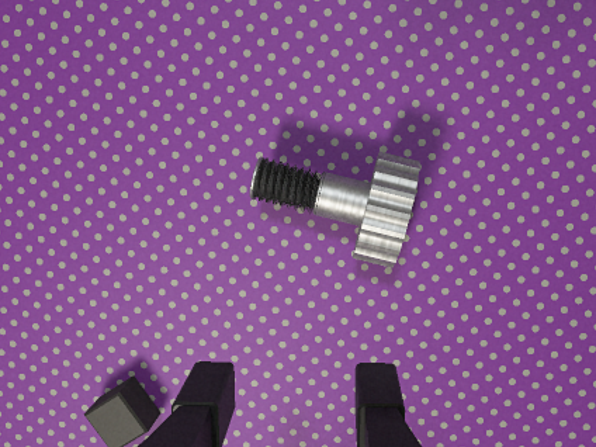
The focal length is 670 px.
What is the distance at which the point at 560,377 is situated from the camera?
0.319 metres

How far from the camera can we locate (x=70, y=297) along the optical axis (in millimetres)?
340

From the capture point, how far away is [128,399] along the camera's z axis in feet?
1.072

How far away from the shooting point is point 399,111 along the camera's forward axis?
0.305 metres

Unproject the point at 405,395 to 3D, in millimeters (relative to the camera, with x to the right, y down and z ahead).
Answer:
(54, 86, 330)

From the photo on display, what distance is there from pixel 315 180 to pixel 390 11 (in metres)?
0.085

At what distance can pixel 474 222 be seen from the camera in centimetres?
31.0

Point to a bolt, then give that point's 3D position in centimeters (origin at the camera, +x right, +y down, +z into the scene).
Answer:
(349, 200), at (2.2, -1.0, 28.1)

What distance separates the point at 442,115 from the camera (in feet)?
0.993

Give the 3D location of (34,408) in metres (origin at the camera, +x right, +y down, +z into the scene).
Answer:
(-0.137, 0.096, 0.354)

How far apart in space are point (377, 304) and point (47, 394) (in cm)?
17.8

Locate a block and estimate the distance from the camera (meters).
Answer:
(122, 413), 0.325 meters

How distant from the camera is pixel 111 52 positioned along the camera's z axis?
31.5 cm

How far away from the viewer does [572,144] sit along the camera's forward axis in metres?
0.298
